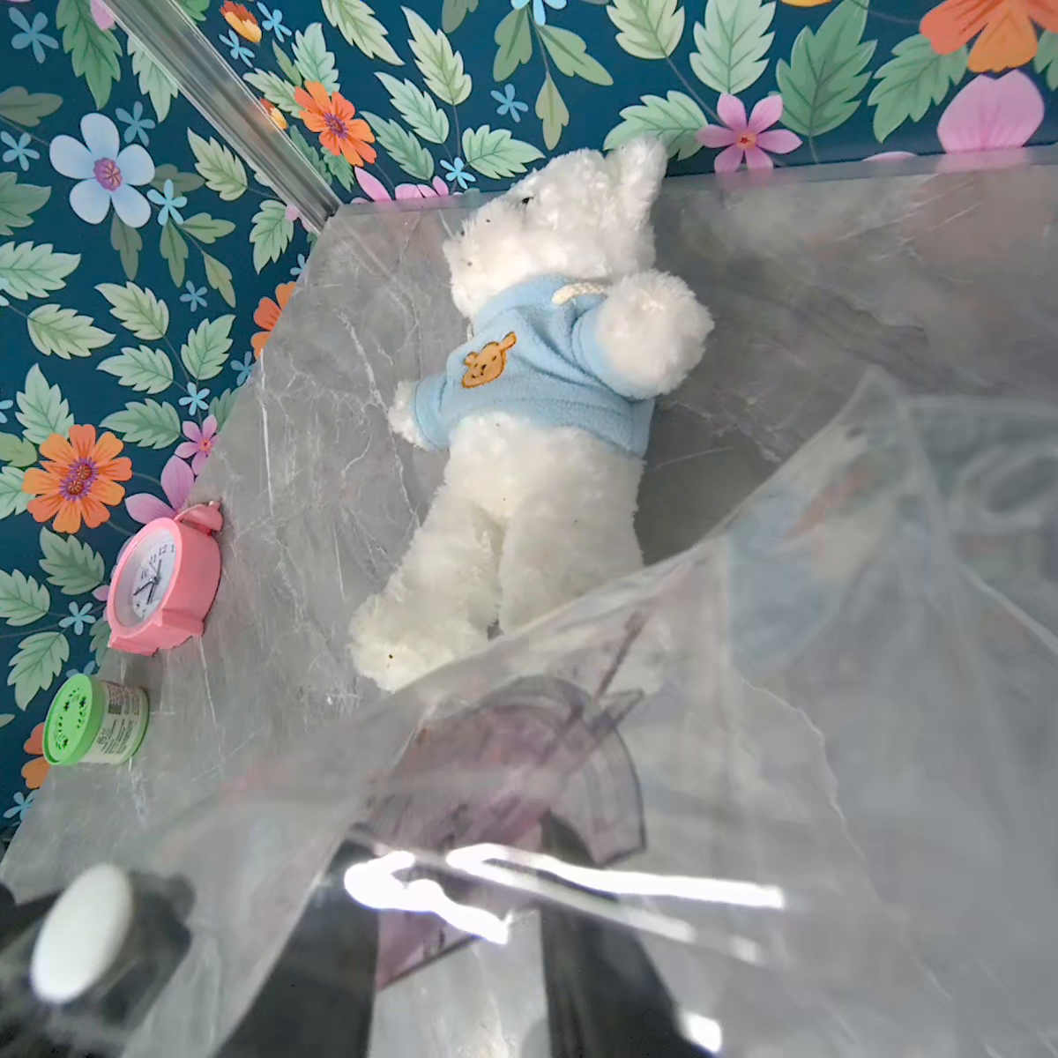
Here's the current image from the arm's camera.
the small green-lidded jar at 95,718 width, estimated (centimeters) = 8.4
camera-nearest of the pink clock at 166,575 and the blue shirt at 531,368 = blue shirt
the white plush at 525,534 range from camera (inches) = 11.1
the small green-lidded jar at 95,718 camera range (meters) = 0.486
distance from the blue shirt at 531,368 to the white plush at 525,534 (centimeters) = 7.9
